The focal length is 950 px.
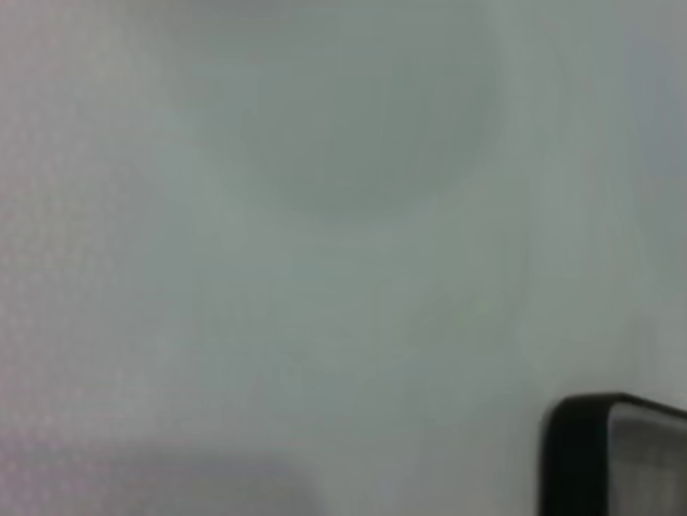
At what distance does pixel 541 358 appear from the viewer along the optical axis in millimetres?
213

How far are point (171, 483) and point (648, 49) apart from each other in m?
0.191

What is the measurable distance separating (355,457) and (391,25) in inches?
3.35

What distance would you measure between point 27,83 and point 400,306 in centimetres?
8.0

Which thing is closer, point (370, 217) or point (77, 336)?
point (77, 336)

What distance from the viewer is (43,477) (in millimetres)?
131

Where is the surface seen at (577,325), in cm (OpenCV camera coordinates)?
(5.6, 1.6, 22.5)

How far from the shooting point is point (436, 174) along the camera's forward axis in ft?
0.641

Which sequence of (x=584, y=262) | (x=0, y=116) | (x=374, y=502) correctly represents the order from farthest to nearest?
(x=584, y=262), (x=374, y=502), (x=0, y=116)

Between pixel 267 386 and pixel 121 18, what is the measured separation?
2.47 inches

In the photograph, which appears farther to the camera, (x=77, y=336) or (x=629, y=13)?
(x=629, y=13)

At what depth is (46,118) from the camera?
138 millimetres

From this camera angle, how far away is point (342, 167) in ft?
0.580

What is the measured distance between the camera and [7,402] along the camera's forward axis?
0.422 feet

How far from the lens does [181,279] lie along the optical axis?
0.150 m

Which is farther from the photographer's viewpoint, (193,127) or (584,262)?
(584,262)

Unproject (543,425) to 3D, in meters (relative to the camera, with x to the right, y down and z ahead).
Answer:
(0.045, 0.038, 0.210)

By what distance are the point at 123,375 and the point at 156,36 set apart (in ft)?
0.174

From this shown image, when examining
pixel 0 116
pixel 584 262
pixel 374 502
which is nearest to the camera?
pixel 0 116

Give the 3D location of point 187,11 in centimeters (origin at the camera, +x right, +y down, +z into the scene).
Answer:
(-2.5, -4.0, 15.6)

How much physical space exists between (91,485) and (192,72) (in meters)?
0.066

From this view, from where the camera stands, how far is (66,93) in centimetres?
14.0

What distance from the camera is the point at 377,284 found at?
0.589ft
